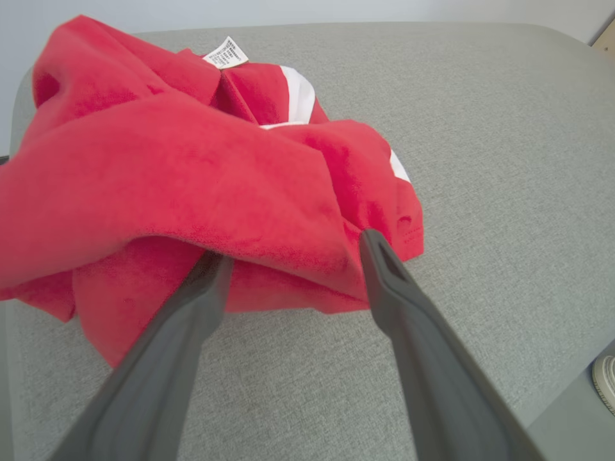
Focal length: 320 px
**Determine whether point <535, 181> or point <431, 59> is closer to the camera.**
point <535, 181>

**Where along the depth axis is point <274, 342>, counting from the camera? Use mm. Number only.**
202

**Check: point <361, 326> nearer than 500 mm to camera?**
Yes

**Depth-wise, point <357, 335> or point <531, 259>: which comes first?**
point <357, 335>

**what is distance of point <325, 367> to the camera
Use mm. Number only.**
199

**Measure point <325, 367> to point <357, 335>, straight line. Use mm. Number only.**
30

